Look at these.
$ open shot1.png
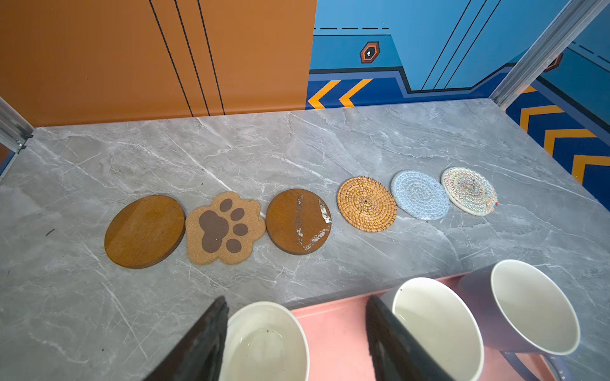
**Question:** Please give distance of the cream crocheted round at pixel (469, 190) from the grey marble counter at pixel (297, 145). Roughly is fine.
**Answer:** Around 35 centimeters

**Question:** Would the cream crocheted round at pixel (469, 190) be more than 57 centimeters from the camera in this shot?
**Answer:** No

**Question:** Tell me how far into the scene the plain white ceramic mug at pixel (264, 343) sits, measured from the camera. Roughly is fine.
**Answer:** Around 26 centimeters

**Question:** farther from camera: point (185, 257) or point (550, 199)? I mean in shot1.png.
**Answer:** Point (550, 199)

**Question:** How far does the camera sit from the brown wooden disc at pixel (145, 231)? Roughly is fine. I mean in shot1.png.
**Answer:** Around 32 centimeters

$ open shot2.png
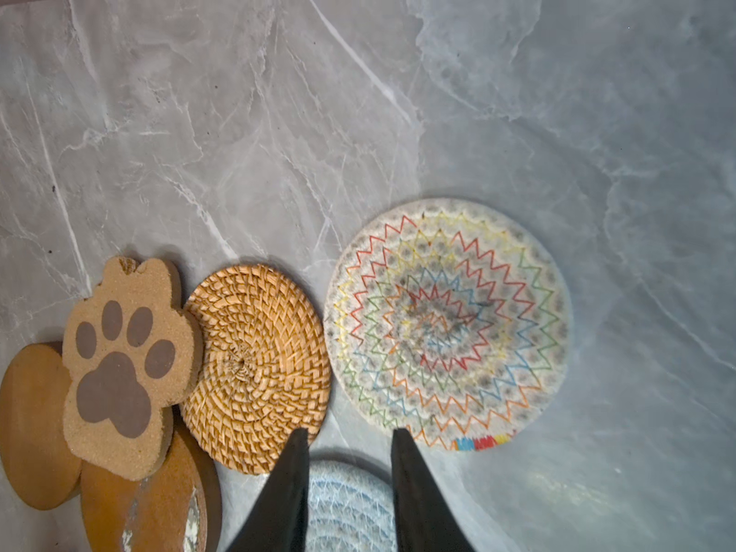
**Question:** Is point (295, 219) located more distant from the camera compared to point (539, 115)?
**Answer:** Yes

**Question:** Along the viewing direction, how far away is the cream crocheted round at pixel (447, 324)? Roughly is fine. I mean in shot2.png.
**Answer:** Around 14 centimeters

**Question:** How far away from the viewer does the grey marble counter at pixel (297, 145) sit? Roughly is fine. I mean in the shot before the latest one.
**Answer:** Around 46 centimeters

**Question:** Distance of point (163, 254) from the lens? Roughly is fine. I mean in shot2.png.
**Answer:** Around 20 centimeters

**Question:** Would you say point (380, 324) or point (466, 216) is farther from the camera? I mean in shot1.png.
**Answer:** Point (466, 216)

